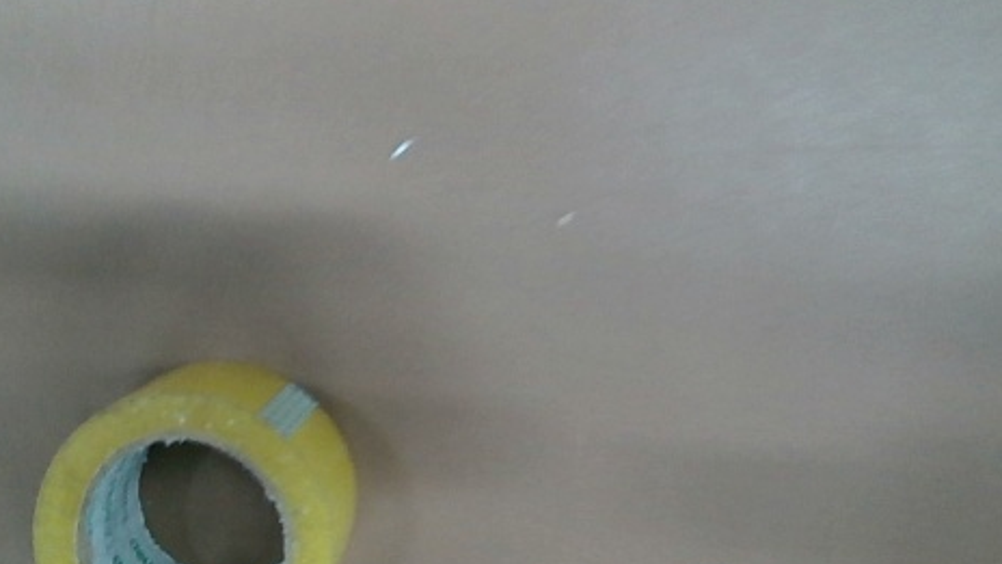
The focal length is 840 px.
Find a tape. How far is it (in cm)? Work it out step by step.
Pixel: (96, 545)
Edges: (52, 464), (335, 563)
Apparent size = √((335 − 52)² + (563 − 464)²) = 300 px
Actual size ≈ 10.4 cm
Distance from the camera = focal length × actual size ÷ apparent size = 840 × 10.4 ÷ 300 = 29.1 cm
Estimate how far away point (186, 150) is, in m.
0.322
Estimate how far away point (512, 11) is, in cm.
31.4
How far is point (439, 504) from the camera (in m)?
0.339
